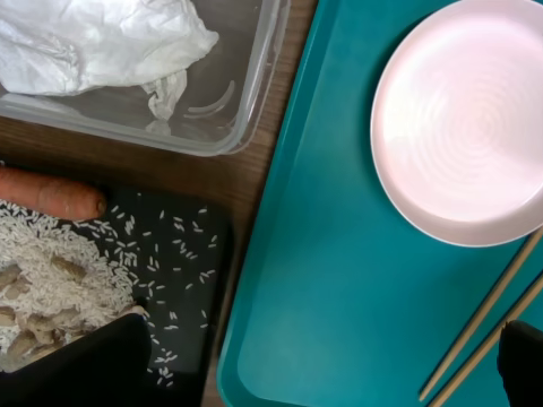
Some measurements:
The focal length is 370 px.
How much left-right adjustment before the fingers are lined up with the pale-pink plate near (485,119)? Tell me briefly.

About 12.8 centimetres right.

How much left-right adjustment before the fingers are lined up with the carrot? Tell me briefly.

About 19.6 centimetres left.

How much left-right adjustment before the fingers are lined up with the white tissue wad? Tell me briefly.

About 14.3 centimetres left.

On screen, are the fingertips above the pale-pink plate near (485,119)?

No.

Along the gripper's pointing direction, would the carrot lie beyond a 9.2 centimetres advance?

yes

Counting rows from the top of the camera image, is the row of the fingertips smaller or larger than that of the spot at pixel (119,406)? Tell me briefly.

The row number is smaller for the fingertips.

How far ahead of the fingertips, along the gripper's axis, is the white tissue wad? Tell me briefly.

Close to 16.7 centimetres.

